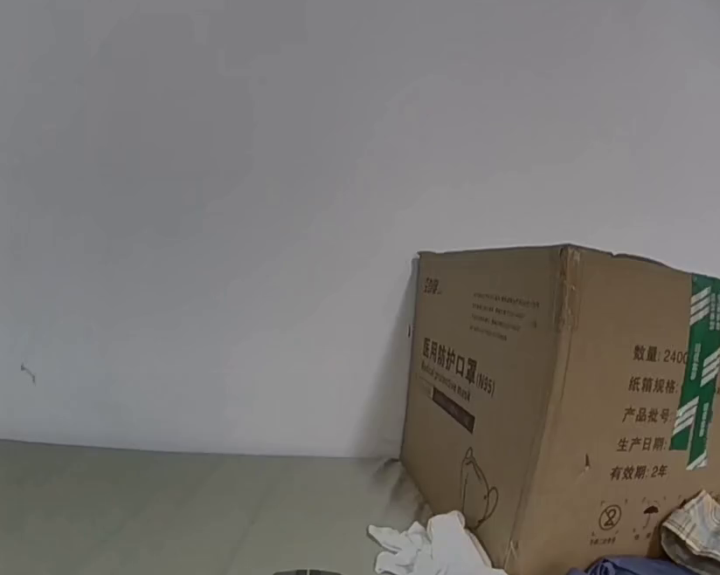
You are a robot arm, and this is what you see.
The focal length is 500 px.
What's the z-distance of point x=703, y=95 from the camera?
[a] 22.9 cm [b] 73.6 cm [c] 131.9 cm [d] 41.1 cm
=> c
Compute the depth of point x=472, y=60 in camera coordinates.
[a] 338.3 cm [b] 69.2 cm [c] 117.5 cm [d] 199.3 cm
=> c
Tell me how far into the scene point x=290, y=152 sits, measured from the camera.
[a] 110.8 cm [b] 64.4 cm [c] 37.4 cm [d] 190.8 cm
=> a
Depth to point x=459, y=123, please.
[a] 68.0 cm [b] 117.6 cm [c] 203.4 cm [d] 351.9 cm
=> b
